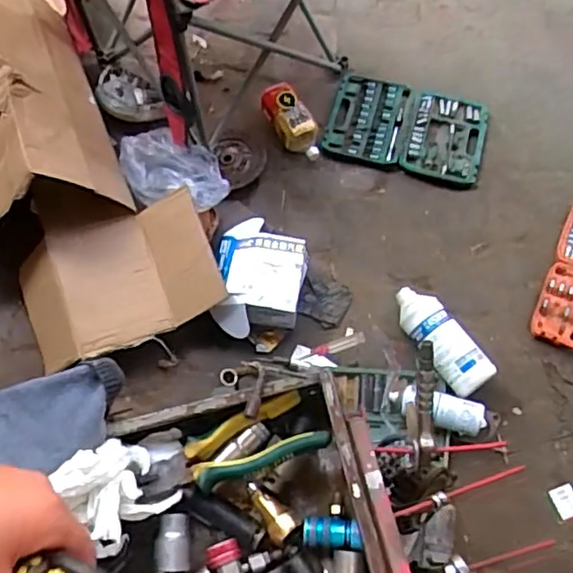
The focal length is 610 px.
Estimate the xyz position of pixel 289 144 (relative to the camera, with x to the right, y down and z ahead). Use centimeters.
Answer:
(0.7, -35.1, 152.5)

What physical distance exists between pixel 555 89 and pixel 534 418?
84.6 cm

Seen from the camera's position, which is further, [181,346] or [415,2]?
[415,2]

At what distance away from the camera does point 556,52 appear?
1.593 meters

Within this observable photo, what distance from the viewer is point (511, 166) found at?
1513mm

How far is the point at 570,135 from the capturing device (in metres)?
1.528

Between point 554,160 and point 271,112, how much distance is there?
2.316 ft

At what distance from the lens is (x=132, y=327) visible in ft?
4.226

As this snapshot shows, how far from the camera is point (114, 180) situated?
1.349 meters

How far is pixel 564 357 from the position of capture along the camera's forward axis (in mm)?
1309

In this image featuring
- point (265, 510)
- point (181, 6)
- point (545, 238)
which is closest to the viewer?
point (265, 510)

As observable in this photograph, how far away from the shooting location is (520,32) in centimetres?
163.0

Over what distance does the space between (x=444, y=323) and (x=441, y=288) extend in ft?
0.519

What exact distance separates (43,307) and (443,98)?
3.550 ft

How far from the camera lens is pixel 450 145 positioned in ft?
4.973

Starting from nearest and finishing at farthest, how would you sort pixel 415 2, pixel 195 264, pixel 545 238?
1. pixel 195 264
2. pixel 545 238
3. pixel 415 2

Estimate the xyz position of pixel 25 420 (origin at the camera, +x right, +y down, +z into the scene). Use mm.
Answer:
(-231, 119, 544)

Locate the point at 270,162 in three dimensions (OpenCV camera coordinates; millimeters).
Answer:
(-39, -302, 1505)

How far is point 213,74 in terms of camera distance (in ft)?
5.448

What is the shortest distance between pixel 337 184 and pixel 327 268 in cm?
23.0

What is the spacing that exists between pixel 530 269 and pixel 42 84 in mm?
1165

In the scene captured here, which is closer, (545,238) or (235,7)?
(545,238)
